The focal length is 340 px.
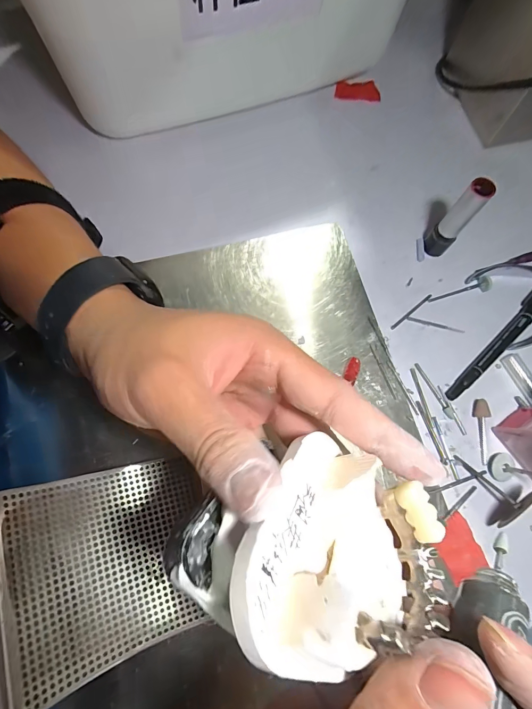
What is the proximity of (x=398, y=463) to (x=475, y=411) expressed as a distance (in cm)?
15.2

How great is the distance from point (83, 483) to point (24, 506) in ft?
0.099

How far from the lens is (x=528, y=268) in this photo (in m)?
0.285

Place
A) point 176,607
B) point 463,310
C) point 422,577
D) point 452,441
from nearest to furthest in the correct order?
point 422,577 → point 176,607 → point 452,441 → point 463,310

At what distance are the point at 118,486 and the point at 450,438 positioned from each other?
0.223 metres

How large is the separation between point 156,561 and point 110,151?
326mm

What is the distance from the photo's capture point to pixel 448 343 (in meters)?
0.261

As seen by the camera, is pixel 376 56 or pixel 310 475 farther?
pixel 376 56

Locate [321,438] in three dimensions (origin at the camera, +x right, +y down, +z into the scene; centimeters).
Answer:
(2.3, 3.6, 13.6)

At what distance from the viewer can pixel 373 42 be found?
319mm

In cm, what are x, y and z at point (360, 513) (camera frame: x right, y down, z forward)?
(3.6, 6.2, 12.3)

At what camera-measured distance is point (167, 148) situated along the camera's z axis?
1.042 ft

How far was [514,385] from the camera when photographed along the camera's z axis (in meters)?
0.252

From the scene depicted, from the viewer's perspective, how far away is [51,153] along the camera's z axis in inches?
12.10

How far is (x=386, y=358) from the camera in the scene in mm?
253

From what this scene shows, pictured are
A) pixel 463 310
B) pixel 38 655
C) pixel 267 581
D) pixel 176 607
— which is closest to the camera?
pixel 267 581

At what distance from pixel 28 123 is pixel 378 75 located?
31.2cm

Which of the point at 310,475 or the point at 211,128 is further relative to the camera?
the point at 211,128

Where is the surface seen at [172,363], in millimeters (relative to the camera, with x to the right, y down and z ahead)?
(-35, 6, 127)

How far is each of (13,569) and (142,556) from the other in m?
0.062

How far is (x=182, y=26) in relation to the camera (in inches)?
9.85

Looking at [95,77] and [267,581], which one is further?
[95,77]

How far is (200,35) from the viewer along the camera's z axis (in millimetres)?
260
